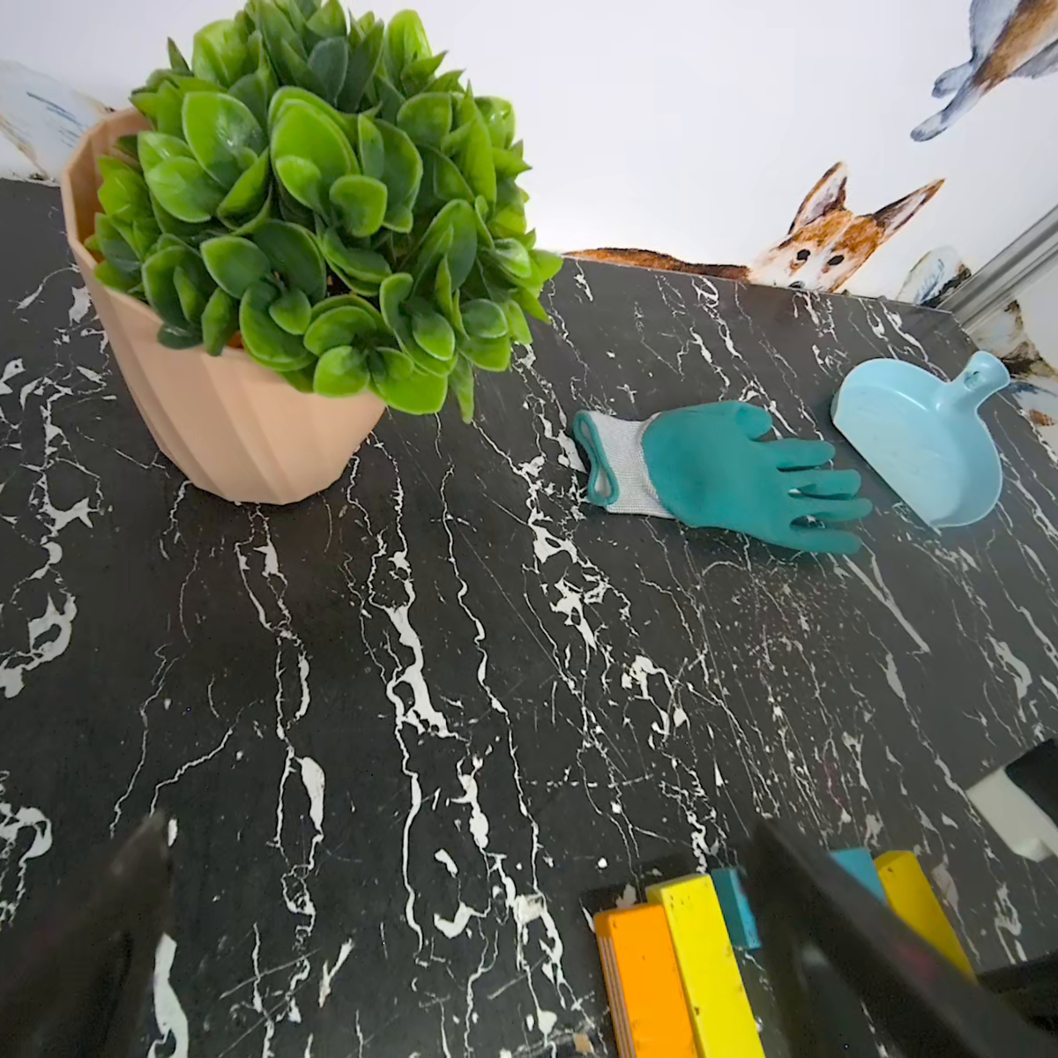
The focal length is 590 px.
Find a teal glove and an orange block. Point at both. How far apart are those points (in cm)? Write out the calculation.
Teal glove: pixel (692, 468), depth ≈ 37.9 cm
Orange block: pixel (634, 938), depth ≈ 24.8 cm
Gap across the image ≈ 20.8 cm
Depth gap = 37.9 − 24.8 = 13.1 cm
Total distance = √(gap across the image² + depth gap²) = √(20.8² + 13.1²) = 24.6 cm
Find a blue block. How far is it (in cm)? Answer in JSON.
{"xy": [727, 879], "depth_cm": 27.3}
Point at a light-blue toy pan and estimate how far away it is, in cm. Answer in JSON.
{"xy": [910, 424], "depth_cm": 51.8}
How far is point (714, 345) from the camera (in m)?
0.486
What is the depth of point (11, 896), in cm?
20.2
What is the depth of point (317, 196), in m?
0.167
